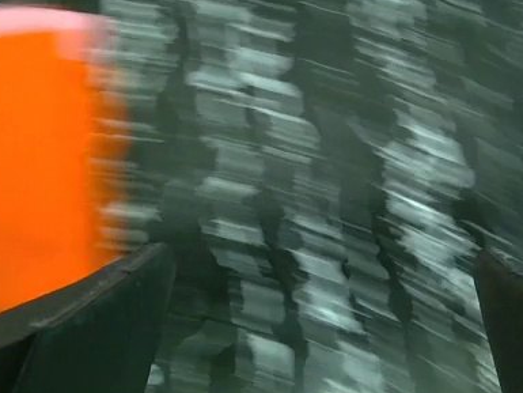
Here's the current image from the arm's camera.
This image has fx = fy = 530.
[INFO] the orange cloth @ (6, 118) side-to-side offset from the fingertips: left: 24.0 centimeters
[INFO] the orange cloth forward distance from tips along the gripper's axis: 21.2 centimeters
